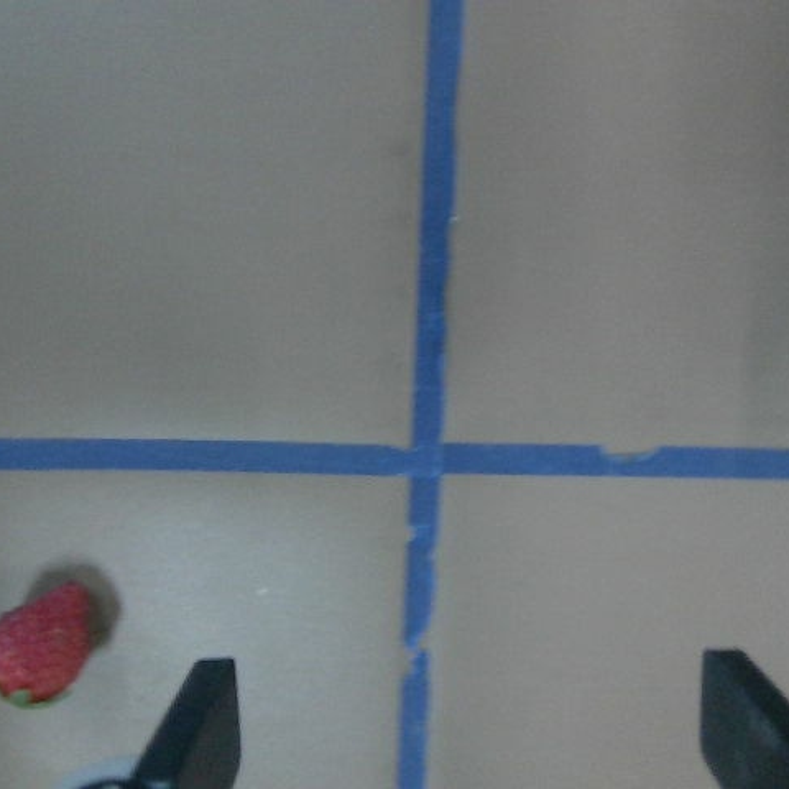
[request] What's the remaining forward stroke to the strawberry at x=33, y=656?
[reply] 2.2 inches forward.
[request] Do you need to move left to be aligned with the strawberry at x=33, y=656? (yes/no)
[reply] Yes
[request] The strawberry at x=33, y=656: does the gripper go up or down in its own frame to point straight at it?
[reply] Down.
